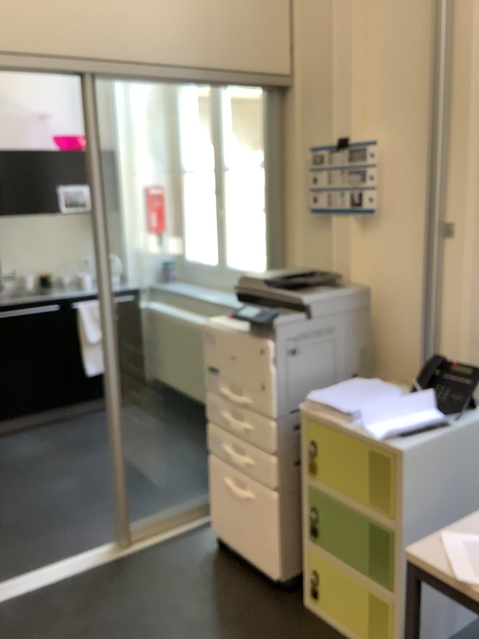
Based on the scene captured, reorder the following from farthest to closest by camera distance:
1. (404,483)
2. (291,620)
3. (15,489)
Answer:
(15,489), (291,620), (404,483)

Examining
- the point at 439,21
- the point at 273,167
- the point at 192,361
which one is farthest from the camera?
the point at 192,361

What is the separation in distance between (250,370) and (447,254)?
0.86 m

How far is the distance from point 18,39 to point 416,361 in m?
1.92

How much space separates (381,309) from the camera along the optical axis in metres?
2.74

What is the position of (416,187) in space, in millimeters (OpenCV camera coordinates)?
(698, -521, 2477)

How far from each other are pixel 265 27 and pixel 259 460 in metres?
1.91

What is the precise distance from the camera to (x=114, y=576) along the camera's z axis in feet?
8.78

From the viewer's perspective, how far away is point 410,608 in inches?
65.8

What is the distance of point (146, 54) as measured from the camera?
2.53m

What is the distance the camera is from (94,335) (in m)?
4.54

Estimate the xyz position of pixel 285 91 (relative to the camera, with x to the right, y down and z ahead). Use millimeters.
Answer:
(218, -1079, 2966)

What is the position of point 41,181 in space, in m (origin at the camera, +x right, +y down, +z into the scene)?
(-1.37, -0.96, 4.36)

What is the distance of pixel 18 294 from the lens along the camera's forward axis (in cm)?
435

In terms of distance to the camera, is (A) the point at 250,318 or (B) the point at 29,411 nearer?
(A) the point at 250,318

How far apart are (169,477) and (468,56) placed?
255 cm

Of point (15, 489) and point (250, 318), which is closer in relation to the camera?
point (250, 318)

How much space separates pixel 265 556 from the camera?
259cm

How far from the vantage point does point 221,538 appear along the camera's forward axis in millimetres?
2802

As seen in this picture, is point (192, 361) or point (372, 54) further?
point (192, 361)

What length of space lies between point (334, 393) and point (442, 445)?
1.44 ft

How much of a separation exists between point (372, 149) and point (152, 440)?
2405mm

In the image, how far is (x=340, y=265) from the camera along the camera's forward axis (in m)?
2.83
